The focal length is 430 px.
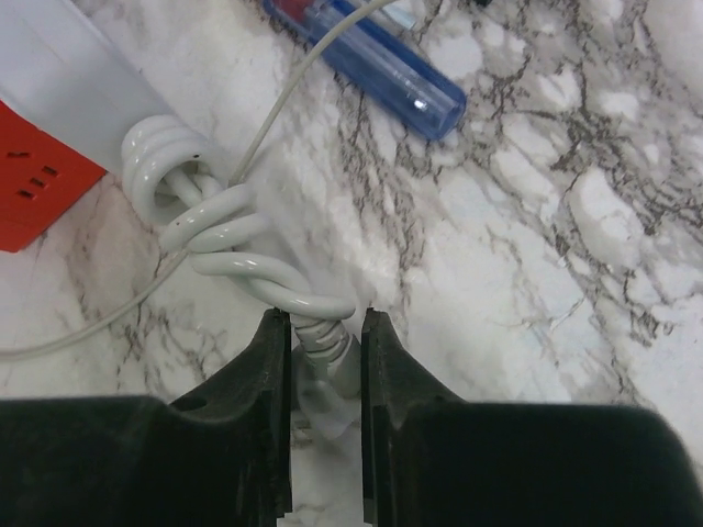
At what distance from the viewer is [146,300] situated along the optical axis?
0.578ft

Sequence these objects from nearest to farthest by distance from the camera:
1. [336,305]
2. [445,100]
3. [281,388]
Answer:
[281,388] < [336,305] < [445,100]

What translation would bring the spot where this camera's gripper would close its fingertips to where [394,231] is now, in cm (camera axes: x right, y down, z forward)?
(2.2, -3.4, 2.2)

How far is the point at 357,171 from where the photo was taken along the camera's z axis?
17.7 cm

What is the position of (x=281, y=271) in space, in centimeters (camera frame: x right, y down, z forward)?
(-2.2, 0.2, 12.9)

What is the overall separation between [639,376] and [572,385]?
24 mm

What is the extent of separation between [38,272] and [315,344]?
0.450ft

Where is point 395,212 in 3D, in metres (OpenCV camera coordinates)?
(0.016, -0.022, 0.173)

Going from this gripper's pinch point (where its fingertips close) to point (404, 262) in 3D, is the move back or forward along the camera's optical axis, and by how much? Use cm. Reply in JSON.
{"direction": "forward", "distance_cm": 2.0}

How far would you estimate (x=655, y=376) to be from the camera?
15.5 cm

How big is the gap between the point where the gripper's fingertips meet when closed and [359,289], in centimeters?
2.4

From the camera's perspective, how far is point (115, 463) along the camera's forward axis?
1.65 inches

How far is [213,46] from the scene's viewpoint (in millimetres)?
192

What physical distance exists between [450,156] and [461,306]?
6.1 cm

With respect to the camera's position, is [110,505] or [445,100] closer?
[110,505]

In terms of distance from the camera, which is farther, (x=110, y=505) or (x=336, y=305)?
(x=336, y=305)

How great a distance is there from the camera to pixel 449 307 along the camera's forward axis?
16.5 cm

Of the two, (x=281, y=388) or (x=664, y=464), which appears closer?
(x=664, y=464)

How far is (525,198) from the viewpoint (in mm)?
169

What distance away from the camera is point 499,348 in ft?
0.528

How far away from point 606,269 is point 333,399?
0.113 metres

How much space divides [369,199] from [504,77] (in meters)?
0.076

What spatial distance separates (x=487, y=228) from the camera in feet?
0.553

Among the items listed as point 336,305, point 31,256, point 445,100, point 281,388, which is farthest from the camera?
point 31,256

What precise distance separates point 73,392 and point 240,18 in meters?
0.176

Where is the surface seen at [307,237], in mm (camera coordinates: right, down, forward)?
(-19, -12, 174)

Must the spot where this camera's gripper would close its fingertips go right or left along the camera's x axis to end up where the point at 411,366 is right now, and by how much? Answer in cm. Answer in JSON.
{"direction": "right", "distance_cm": 1.8}
